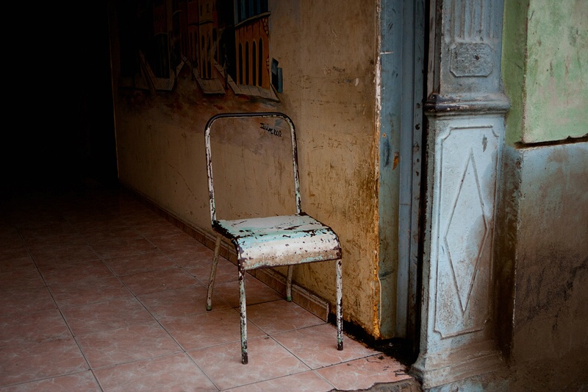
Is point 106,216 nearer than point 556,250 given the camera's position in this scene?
No

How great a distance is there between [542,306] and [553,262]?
0.19 m

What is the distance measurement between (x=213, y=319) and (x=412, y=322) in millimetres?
1030

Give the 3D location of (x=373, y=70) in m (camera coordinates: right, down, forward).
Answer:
(0.33, -0.53, 2.54)

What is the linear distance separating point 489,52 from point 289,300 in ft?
5.63

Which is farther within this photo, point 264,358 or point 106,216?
point 106,216

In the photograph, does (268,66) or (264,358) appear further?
(268,66)

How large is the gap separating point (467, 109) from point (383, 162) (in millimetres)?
445

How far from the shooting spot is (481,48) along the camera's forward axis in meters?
2.32

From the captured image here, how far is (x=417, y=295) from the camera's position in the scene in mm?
2682

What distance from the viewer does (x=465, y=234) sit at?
2.45 m

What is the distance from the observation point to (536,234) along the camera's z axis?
2469 millimetres

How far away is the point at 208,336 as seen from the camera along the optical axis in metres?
2.92

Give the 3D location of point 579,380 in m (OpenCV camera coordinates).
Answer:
(1.32, 0.85, 2.80)

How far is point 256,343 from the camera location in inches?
112

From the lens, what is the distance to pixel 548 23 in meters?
2.33

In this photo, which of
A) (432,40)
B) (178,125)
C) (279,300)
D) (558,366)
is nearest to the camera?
(432,40)

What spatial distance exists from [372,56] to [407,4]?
0.25 meters

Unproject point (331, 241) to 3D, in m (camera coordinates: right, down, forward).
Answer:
(0.16, 0.20, 2.61)

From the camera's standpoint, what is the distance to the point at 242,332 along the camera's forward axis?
259 cm

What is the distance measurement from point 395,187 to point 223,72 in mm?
1862

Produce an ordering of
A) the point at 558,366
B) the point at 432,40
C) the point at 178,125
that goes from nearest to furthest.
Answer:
the point at 432,40 < the point at 558,366 < the point at 178,125

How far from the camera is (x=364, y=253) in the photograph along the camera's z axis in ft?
9.04
